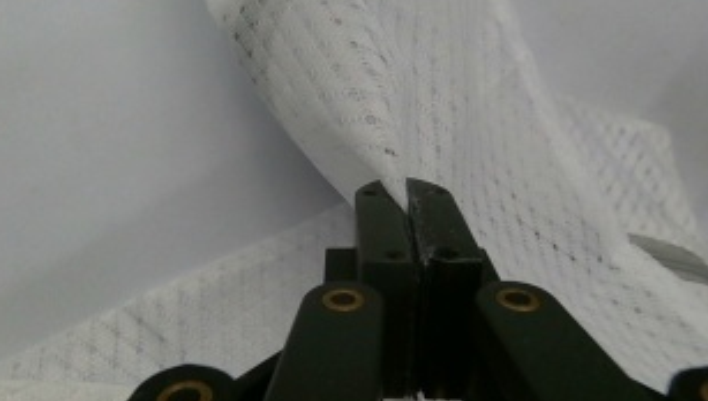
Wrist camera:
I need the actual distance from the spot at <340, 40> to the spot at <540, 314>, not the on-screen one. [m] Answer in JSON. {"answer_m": 0.093}
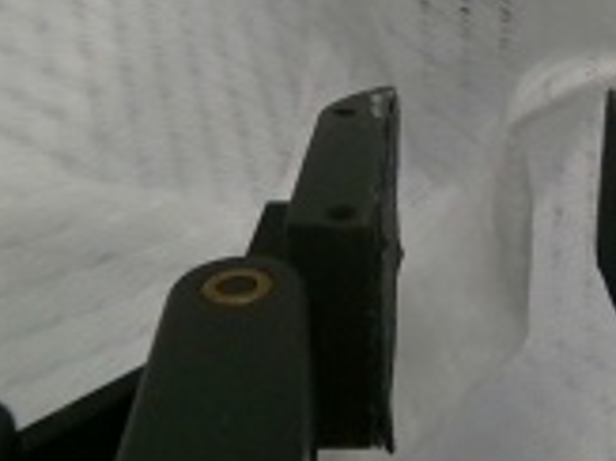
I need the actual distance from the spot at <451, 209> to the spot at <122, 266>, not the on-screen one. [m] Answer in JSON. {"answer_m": 0.060}
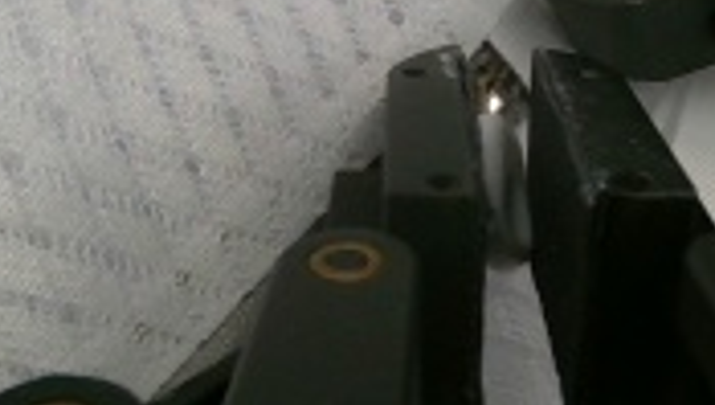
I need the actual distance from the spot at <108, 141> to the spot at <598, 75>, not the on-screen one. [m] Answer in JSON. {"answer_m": 0.055}
